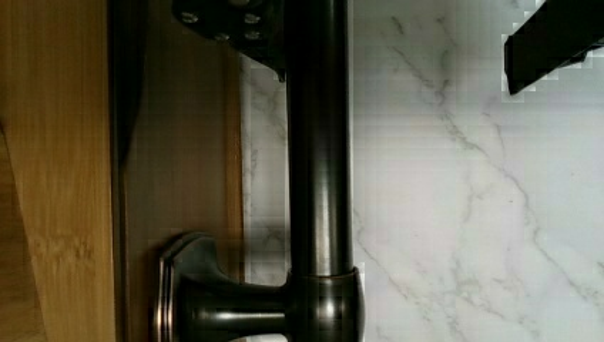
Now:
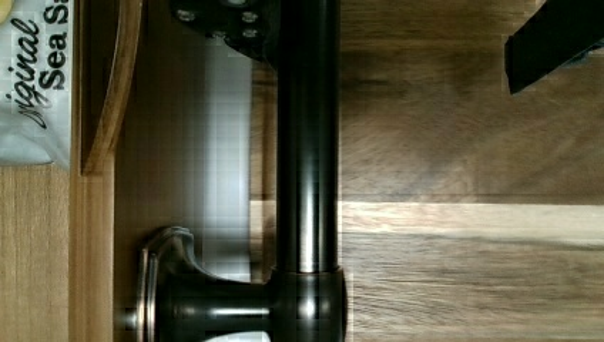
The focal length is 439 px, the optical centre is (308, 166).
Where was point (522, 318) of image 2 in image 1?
out of view
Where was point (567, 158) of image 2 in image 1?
out of view
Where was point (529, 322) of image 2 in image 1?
out of view
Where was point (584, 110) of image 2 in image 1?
out of view
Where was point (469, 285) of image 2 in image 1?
out of view
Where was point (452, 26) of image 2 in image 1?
out of view
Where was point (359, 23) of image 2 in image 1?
out of view
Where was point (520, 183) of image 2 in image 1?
out of view
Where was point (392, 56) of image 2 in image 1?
out of view
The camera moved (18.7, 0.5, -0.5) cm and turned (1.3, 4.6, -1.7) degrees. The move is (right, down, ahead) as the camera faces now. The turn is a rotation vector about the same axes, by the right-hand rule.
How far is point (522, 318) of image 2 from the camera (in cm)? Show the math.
Match in image 1: out of view, so can't triangulate
Depth by eye ≈ 20.8 cm
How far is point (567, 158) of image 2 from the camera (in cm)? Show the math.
Match in image 1: out of view, so can't triangulate
Depth by eye ≈ 20.8 cm
